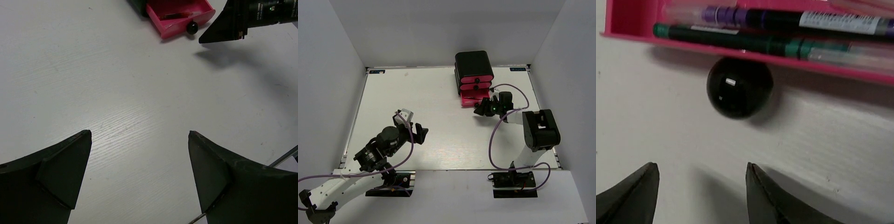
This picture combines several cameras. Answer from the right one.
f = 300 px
What's the depth to the purple cap seen at [807, 21] (m)? Digits only.
Answer: 0.136
What's the depth to the green pen seen at [729, 37] (m)? Digits only.
Answer: 0.158
Estimate how far from the lens pixel [707, 189] is. Use m. Digits only.
Answer: 0.175
Work out how far pixel [690, 206] is from the camera's viewpoint. Use m. Digits only.
Answer: 0.180
What depth would a depth sensor at the camera report for pixel [766, 11] (m)? Digits only.
Answer: 0.147
